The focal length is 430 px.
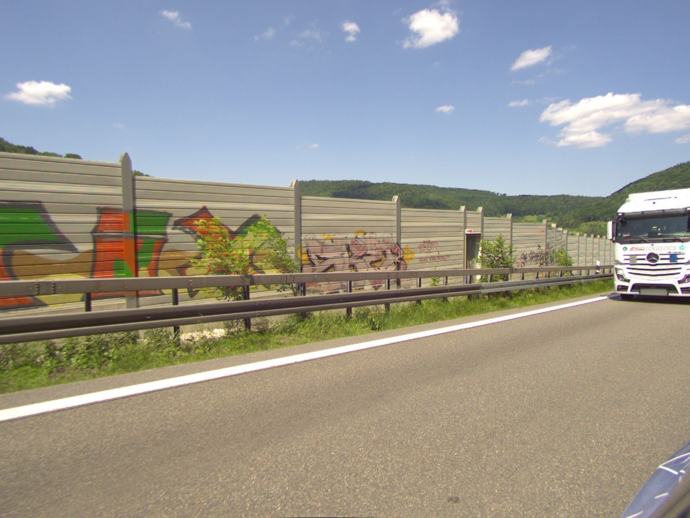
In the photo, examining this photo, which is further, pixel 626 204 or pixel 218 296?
pixel 626 204

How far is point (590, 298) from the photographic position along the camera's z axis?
16.0 metres

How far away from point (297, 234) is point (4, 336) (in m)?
6.51

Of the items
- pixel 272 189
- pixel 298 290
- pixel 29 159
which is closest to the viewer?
pixel 29 159

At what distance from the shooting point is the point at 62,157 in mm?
7110

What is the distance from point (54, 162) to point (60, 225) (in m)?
1.02

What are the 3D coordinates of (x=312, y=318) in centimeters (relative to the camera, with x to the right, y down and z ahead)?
(-67, 114, 857)

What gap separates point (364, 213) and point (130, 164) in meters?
6.44

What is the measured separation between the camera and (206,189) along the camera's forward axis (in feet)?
29.3

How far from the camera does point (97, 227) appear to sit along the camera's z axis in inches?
297

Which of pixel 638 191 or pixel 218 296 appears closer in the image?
pixel 218 296

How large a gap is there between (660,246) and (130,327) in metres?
16.6

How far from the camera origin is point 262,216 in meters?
9.97

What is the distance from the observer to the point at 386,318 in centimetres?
977

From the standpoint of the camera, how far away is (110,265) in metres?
7.73

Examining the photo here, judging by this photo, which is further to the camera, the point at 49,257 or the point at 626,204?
the point at 626,204

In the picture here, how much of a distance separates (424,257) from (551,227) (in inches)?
470

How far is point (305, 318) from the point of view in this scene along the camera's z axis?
874cm

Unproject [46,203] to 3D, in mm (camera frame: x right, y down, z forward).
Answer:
(-5026, -904, 6998)

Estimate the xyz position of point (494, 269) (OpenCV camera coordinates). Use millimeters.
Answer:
(4829, 322, 14038)

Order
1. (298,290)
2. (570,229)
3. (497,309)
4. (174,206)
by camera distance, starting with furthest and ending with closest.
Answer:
(570,229) → (497,309) → (298,290) → (174,206)

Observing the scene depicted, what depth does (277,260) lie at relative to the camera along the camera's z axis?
28.2 feet

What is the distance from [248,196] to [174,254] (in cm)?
213
